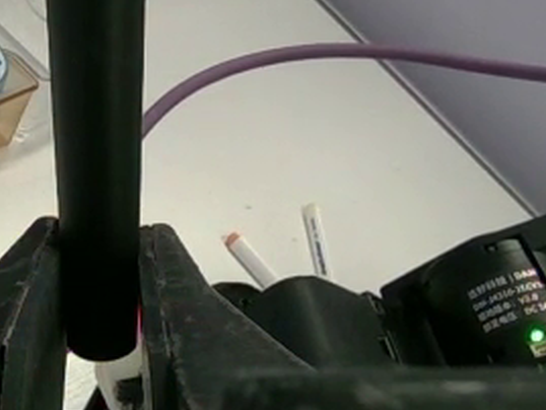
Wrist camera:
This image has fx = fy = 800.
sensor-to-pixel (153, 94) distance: 26.9 inches.
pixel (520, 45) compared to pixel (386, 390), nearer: Pixel (386, 390).
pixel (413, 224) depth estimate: 29.3 inches.
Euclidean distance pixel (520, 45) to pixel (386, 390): 34.6 inches.
